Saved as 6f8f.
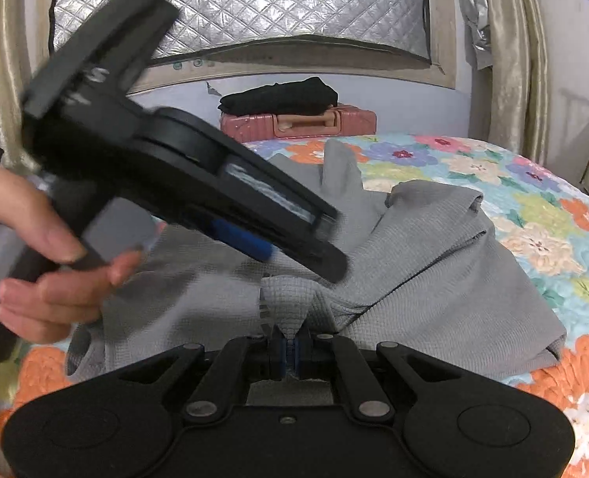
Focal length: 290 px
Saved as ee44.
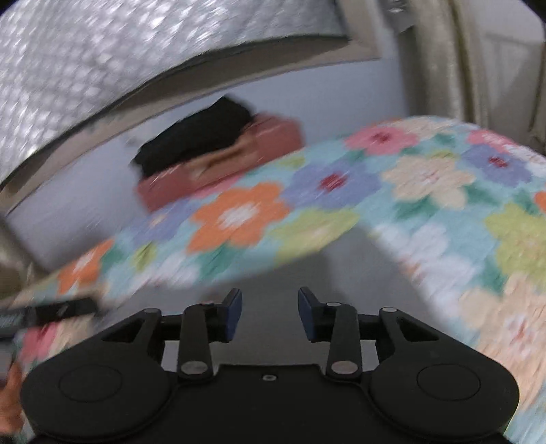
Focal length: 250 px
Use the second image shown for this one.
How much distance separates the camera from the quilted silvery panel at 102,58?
496 mm.

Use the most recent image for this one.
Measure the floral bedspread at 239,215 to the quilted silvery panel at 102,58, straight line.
682 mm.

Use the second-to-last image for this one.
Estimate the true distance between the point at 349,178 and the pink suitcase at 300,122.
422 mm.

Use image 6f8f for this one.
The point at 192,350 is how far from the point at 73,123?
87 mm.

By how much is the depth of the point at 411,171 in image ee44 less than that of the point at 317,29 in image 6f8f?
373 mm.

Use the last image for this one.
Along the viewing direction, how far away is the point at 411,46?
731 mm.

